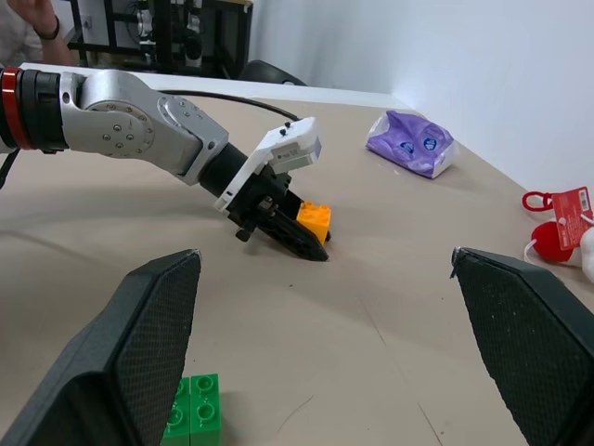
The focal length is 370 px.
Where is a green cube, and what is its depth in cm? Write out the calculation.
Position in the image: (205, 404)
Edge pixels: (190, 410), (219, 410)
Span in pixels = 219 - 190 = 29 px
Real span ~ 1.4 cm
Distance from the camera = focal length * real span / span in pixels = 370 * 1.4 / 29 = 17.9 cm
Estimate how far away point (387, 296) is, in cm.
32.5
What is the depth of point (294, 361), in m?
0.26
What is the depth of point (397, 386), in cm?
25.4
